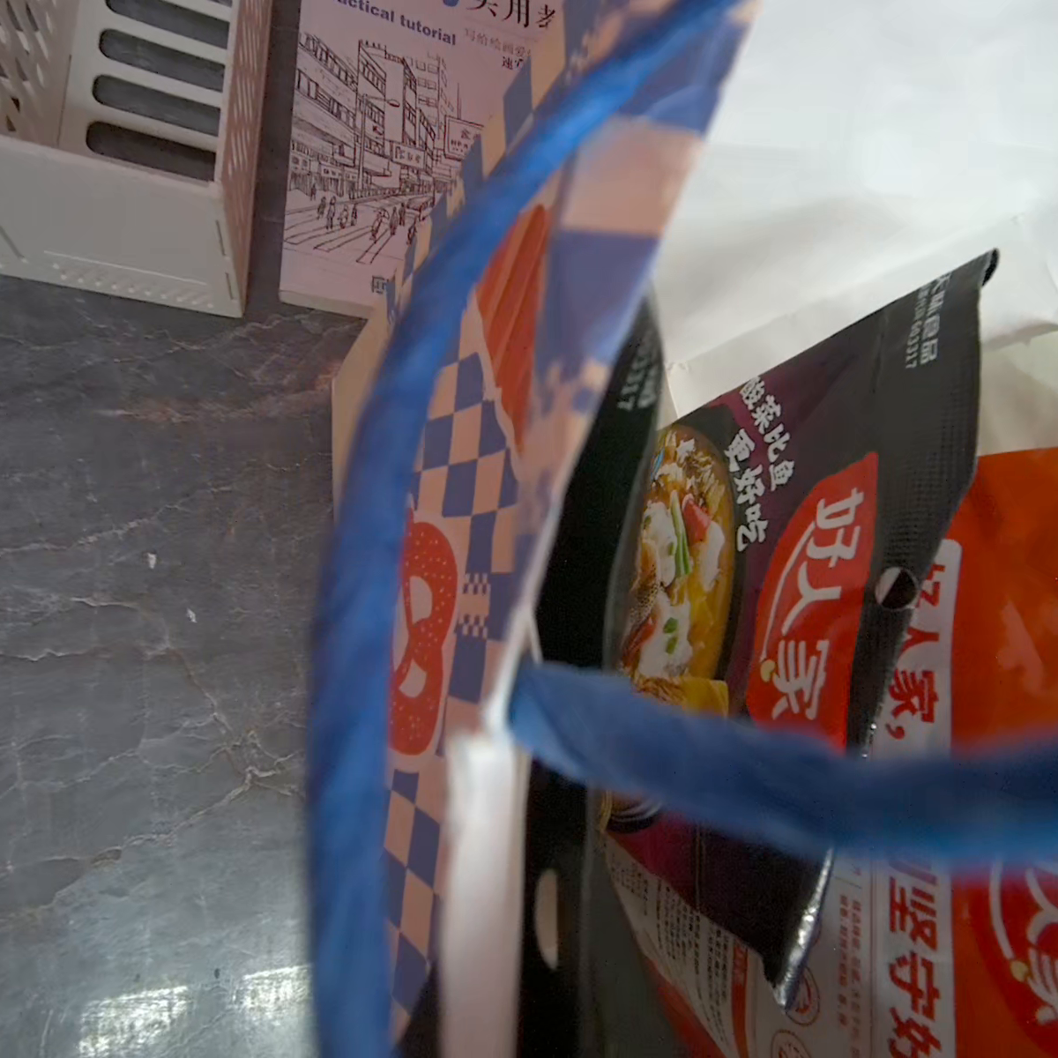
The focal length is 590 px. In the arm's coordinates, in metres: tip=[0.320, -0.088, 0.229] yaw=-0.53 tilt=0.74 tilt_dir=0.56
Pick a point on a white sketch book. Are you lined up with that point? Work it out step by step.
White sketch book: at (406, 68)
Spot straight below the gripper: (371, 710)
Gap right in the picture ≈ 0.004 m
Gap up in the picture ≈ 0.328 m
Picture right, in the arm's axes = (cos(yaw), sin(yaw)) = (cos(-0.53), sin(-0.53)) = (0.863, -0.506)
Picture up, in the arm's axes = (-sin(yaw), cos(yaw)) = (0.506, 0.863)
Move = gap right × picture right + gap up × picture up = 0.004 × (0.863, -0.506) + 0.328 × (0.506, 0.863) = (0.169, 0.281) m
New position = tip + move = (0.320, -0.088) + (0.169, 0.281) = (0.489, 0.193) m
Length of the move = √(0.169² + 0.281²) = 0.328 m
Lined up (within 0.02 m)? 0.328 ≥ 0.02, so no
